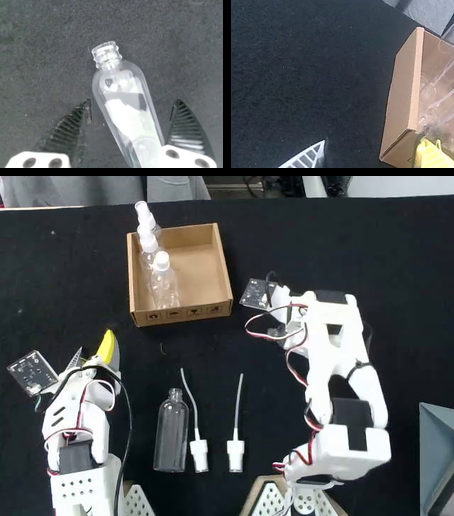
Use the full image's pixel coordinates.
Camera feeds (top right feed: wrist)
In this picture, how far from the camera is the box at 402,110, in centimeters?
Approx. 22.0 centimeters.
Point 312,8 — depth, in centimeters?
Approx. 31.8 centimeters.
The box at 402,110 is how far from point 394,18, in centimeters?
Approx. 19.3 centimeters.
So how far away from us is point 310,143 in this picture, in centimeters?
Approx. 21.3 centimeters.
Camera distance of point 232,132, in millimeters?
Approx. 196 millimeters.
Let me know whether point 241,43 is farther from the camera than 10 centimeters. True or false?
True.
